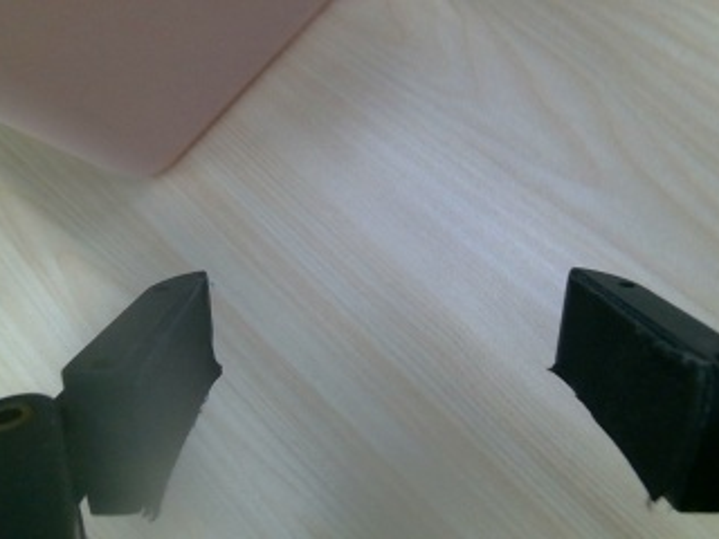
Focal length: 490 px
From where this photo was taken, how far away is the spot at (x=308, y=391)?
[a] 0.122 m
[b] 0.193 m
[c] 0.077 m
[b]
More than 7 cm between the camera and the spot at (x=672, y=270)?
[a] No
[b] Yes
[b]
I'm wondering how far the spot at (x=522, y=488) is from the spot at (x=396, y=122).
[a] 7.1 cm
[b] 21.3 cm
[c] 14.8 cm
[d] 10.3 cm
[c]
